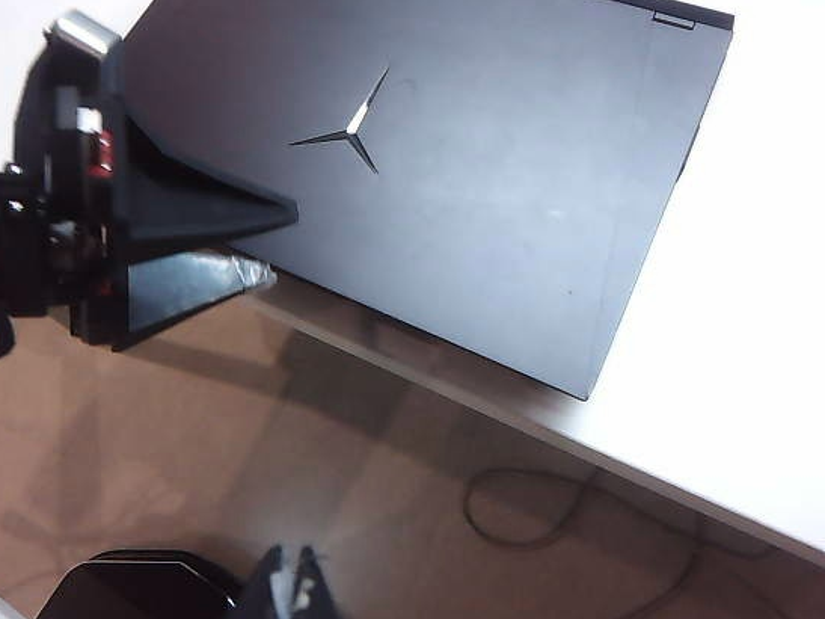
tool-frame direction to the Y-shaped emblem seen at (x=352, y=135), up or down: Down.
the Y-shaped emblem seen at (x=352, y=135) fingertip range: 34.1 cm.
